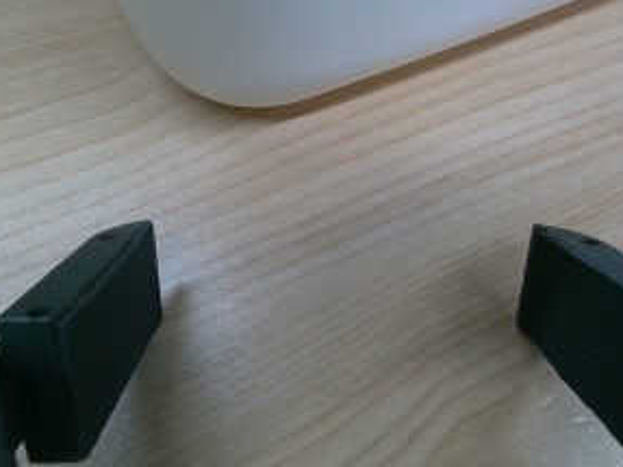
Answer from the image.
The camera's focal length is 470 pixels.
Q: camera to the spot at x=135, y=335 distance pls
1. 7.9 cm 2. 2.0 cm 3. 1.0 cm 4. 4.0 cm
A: 1.
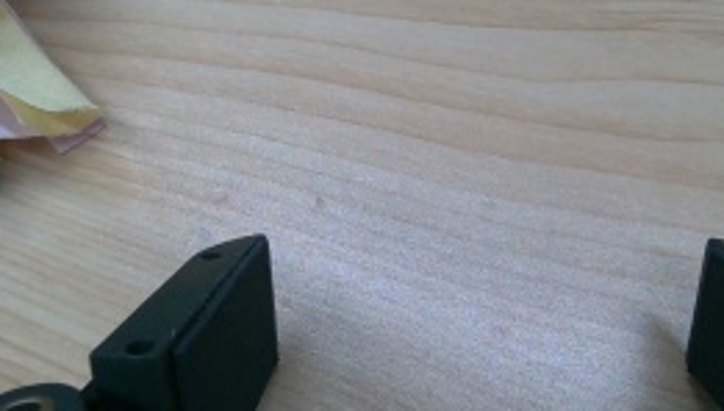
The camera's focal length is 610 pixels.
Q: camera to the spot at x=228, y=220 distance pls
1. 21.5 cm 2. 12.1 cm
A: 2.
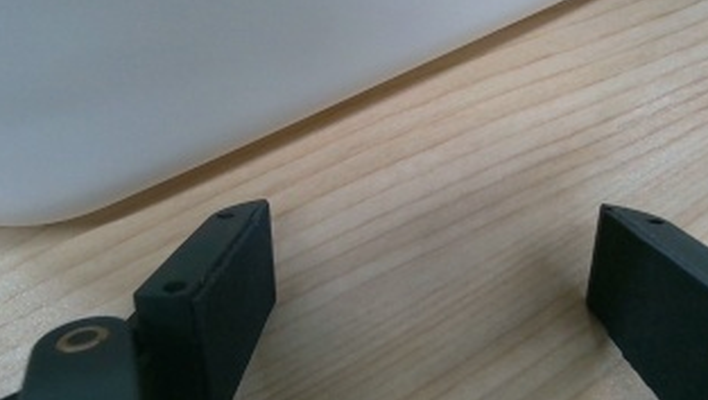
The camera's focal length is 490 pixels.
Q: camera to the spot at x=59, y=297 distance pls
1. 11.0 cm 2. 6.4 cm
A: 1.
